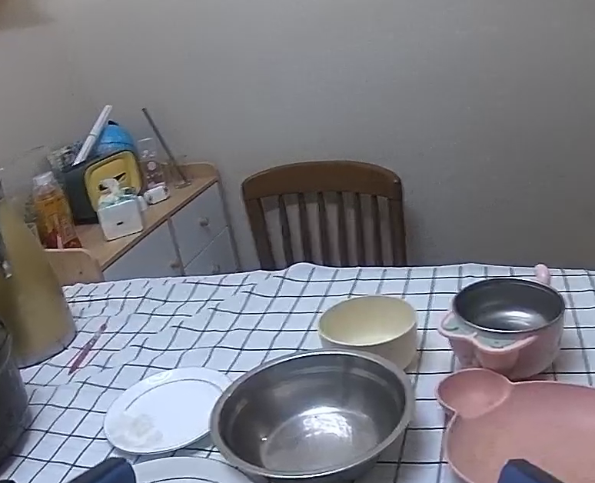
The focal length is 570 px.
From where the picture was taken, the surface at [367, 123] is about 1407mm away.
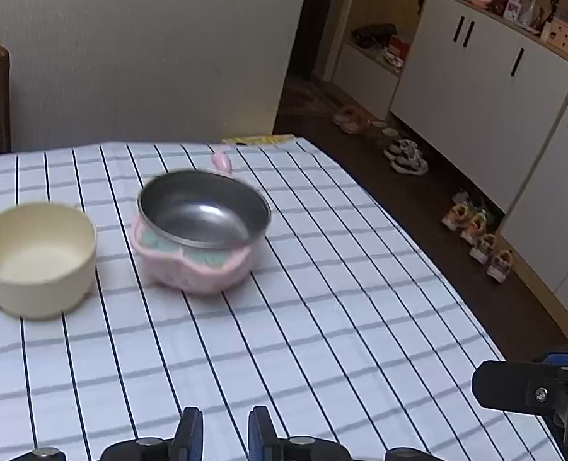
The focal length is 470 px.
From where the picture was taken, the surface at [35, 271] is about 406mm away.
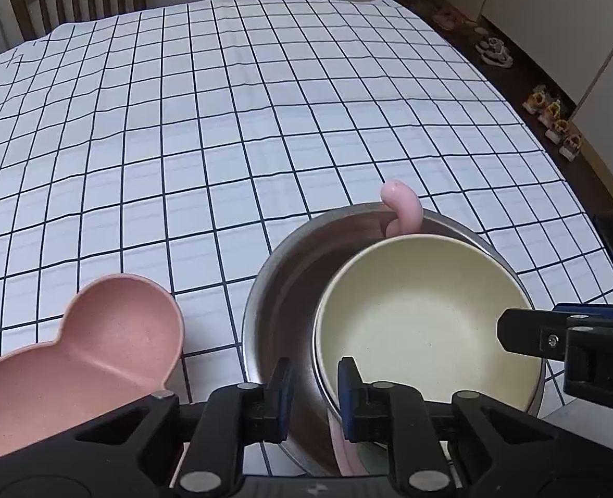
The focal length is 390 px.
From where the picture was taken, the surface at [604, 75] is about 1361mm away.
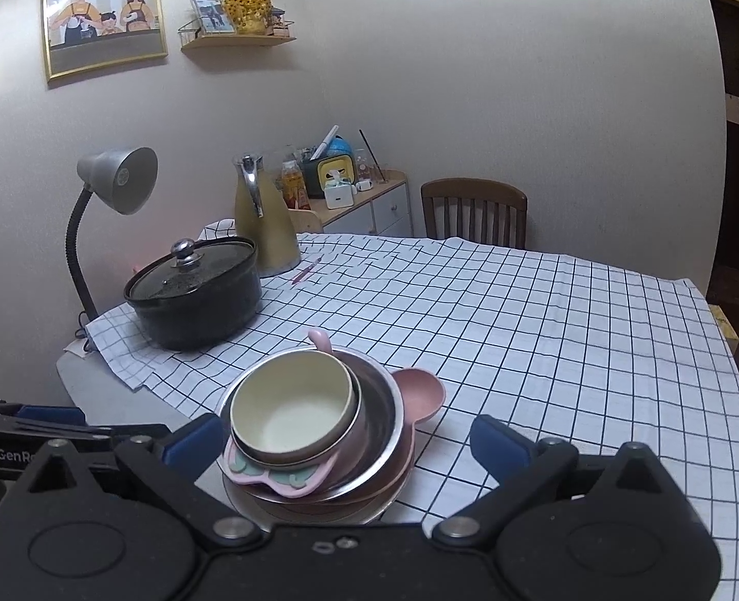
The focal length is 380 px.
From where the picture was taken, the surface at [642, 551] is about 40mm away.
